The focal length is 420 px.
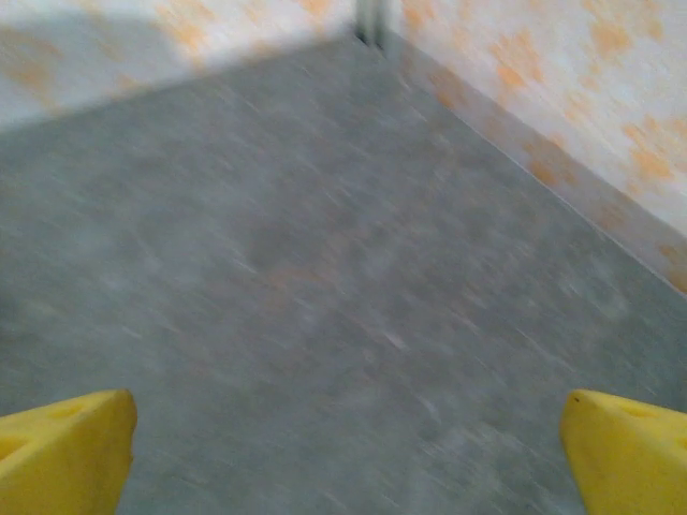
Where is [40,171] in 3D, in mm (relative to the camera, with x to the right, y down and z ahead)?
(-238, -64, 322)

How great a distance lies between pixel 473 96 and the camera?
1.377 feet

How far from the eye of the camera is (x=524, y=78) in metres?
0.36

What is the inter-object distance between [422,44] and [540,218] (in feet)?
0.87

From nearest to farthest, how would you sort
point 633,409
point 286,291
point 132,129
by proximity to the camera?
point 633,409, point 286,291, point 132,129

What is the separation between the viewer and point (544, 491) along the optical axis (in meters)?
0.19

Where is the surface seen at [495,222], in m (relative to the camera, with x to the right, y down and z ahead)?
(0.102, -0.022, 0.291)

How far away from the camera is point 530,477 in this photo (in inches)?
7.58

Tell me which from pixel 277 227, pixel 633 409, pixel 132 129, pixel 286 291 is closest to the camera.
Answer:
pixel 633 409

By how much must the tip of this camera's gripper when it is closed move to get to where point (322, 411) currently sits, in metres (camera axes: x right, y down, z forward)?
(-0.013, 0.044, 0.118)

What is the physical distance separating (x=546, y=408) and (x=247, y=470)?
151 mm

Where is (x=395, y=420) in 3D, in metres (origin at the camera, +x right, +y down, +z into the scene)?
(0.024, 0.083, 0.208)

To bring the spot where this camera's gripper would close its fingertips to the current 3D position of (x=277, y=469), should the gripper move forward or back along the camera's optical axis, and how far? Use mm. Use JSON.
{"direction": "forward", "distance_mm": 101}

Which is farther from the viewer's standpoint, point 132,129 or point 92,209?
point 132,129

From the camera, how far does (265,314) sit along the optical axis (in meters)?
0.24

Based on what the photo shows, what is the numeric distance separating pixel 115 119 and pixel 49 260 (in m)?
0.15

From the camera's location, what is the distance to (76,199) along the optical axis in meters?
0.30

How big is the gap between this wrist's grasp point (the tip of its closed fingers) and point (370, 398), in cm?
12.9

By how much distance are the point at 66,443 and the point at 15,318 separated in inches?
8.88

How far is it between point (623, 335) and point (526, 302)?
5.5 centimetres

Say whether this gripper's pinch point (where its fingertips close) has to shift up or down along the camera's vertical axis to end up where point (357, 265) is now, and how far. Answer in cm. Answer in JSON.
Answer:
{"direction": "up", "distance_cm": 2.8}

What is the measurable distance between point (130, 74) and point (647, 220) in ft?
1.56

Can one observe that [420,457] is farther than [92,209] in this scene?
No

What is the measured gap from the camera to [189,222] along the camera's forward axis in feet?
0.95

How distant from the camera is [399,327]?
0.789ft

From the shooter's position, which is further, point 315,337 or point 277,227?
point 277,227

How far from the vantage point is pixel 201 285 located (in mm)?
258
